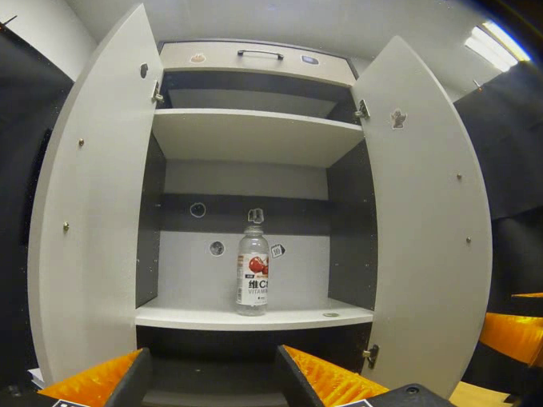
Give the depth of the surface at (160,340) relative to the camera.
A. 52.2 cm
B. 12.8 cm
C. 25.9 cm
A
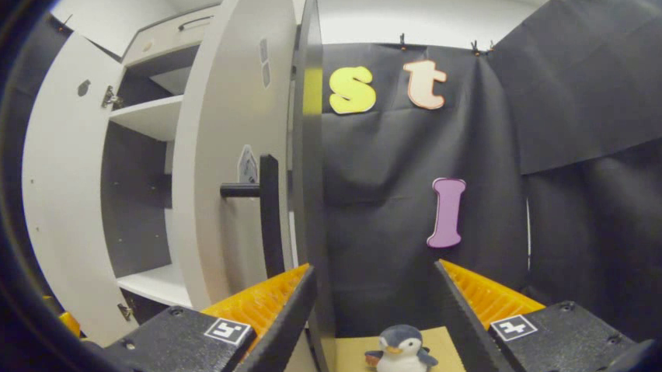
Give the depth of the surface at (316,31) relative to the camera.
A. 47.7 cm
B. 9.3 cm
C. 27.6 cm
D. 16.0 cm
A
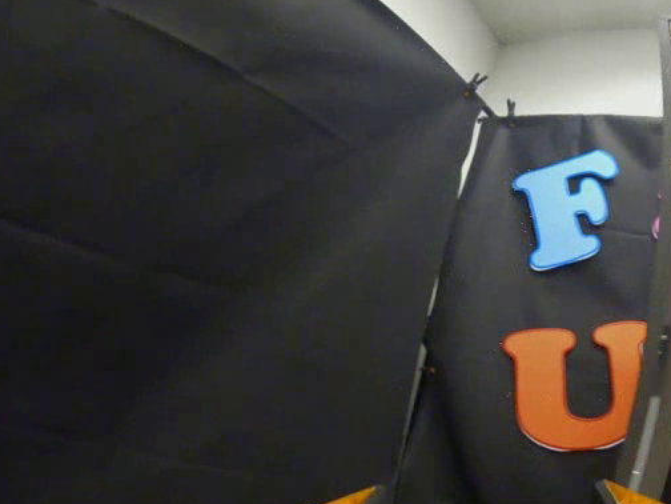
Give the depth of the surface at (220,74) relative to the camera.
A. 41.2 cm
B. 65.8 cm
B
